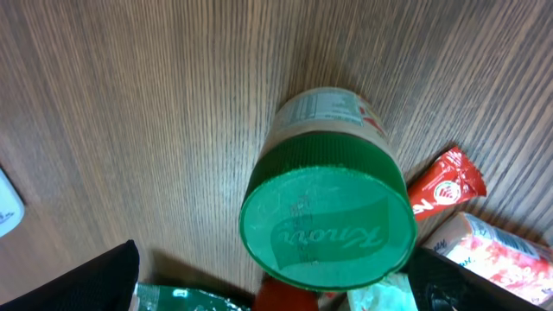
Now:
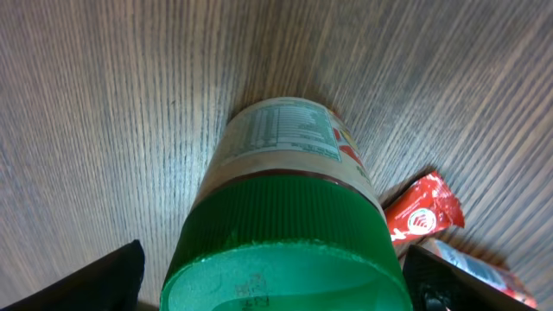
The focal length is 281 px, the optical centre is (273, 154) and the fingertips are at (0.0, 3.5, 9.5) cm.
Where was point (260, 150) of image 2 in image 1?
[303, 121]
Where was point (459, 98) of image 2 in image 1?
[472, 79]
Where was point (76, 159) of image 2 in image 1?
[161, 148]
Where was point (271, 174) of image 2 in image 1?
[311, 133]
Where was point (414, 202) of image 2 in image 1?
[438, 175]
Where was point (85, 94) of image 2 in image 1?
[171, 97]
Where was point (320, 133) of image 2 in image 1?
[348, 109]
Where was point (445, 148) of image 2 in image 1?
[464, 125]
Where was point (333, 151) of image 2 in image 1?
[357, 120]
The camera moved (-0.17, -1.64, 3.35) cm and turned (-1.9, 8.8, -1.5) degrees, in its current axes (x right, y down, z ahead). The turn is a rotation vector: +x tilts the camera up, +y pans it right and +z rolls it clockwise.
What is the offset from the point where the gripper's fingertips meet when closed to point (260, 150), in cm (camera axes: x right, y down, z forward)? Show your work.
Match in image 1: (303, 121)
Lens distortion: small
With the camera's turn undone = (303, 121) rotated by (1.9, -8.8, 1.5) degrees = (261, 112)
Parallax in y = 112 - 150 = -38 px
Pixels from centre = 112 - 154 = -42 px
Depth = (focal length * move down - pixels from centre * move ahead) / parallax = (281 * (-1.64) - (-42) * 3.35) / (-38) = (-460.84 - (-140.7)) / (-38) = -320.14 / (-38) = 8.4 cm
Right of the camera = (x - centre x) * depth / focal length = (260 - 273) * 8.4 / 281 = -0.4 cm
Down from the camera = (y - centre y) * depth / focal length = (150 - 154) * 8.4 / 281 = -0.1 cm
Offset = (right, down, depth) - fingertips = (-0.4, -0.1, 8.4) - (0.0, 3.5, 9.5) = (-0.4, -3.6, -1.1) cm
Between the fingers? no
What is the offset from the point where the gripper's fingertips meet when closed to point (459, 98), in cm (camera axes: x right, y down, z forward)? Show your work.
Match in image 1: (472, 79)
Lens distortion: small
With the camera's turn undone = (472, 79) rotated by (1.9, -8.8, 1.5) degrees = (416, 80)
Parallax in x = 416 - 459 = -43 px
Pixels from centre = 416 - 273 = 143 px
Depth = (focal length * move right - pixels from centre * move ahead) / parallax = (281 * (-0.17) - 143 * 3.35) / (-43) = (-47.77 - 479.05) / (-43) = -526.82 / (-43) = 12.3 cm
Right of the camera = (x - centre x) * depth / focal length = (459 - 273) * 12.3 / 281 = 8.1 cm
Down from the camera = (y - centre y) * depth / focal length = (98 - 154) * 12.3 / 281 = -2.5 cm
Offset = (right, down, depth) - fingertips = (8.1, -2.5, 12.3) - (0.0, 3.5, 9.5) = (8.1, -6.0, 2.8) cm
Between the fingers? no
